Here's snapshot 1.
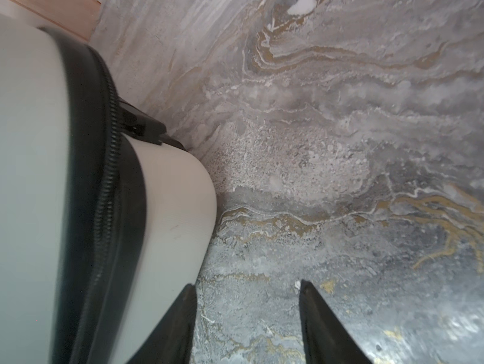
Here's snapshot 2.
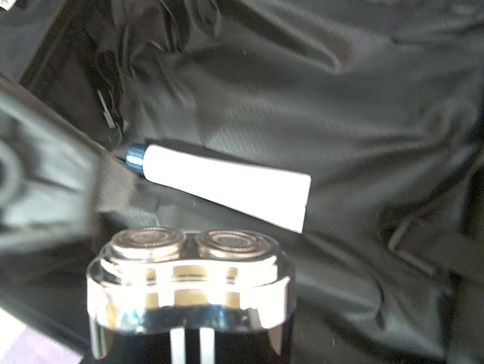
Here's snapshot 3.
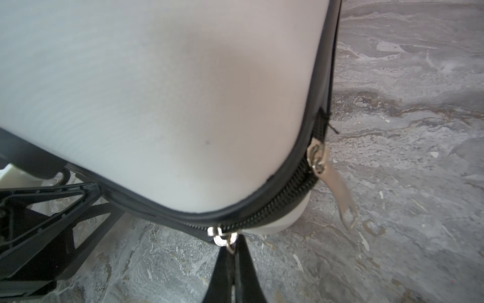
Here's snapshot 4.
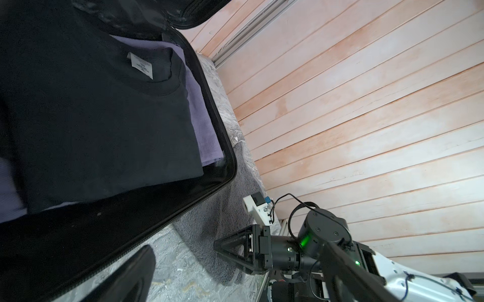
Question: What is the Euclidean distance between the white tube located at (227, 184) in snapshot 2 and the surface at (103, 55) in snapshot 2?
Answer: Straight line: 0.152 m.

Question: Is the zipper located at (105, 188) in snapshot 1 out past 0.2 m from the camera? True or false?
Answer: False.

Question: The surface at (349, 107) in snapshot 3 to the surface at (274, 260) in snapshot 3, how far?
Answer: About 0.184 m apart.

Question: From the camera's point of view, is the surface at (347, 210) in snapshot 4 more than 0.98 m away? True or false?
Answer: False.

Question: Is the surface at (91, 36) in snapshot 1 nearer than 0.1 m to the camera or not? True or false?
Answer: False.

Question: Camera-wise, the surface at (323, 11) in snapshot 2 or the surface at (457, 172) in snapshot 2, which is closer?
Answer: It looks like the surface at (457, 172) in snapshot 2 is nearer.

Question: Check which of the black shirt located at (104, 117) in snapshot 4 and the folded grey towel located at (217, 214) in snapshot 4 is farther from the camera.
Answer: Looks like the folded grey towel.

